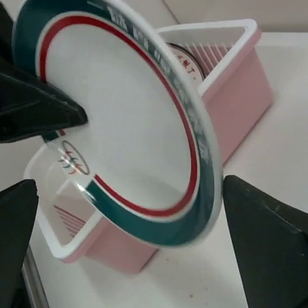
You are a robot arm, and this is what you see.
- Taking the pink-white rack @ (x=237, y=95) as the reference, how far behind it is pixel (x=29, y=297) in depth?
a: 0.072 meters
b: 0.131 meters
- b: 0.131 meters
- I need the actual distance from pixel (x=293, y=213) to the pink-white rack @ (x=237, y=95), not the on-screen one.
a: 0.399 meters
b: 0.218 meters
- a: 0.399 meters
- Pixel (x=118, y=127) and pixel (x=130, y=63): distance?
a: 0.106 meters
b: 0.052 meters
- b: 0.052 meters
